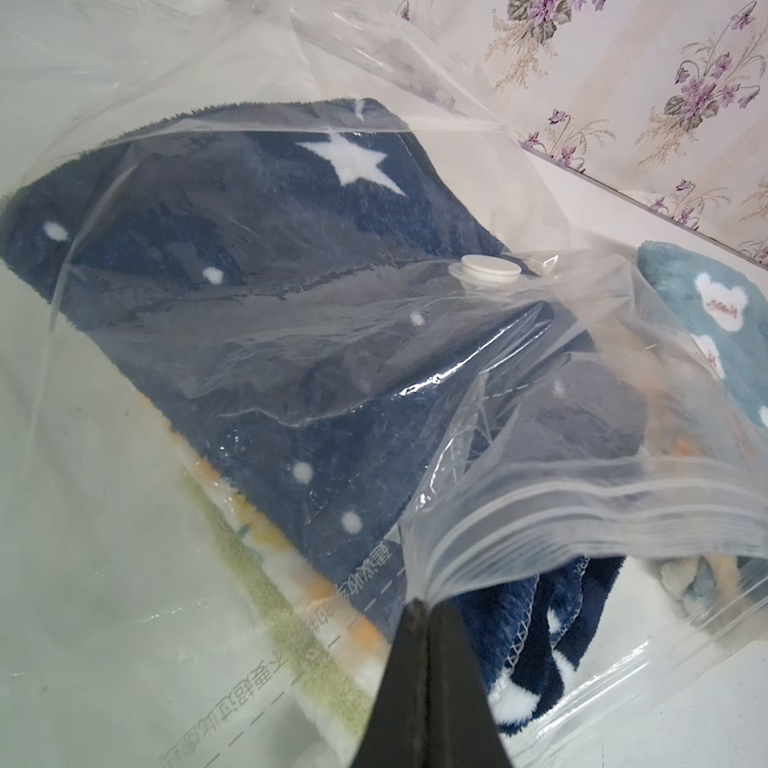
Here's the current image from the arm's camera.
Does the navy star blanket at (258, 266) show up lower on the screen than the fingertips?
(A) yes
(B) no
(B)
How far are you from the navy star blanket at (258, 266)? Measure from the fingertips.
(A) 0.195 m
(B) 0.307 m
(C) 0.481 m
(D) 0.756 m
(A)
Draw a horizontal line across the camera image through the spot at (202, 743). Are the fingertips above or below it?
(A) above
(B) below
(A)
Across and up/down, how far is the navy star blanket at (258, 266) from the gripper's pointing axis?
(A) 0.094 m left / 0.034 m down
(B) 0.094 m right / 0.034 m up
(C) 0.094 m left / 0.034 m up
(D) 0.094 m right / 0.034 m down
(C)
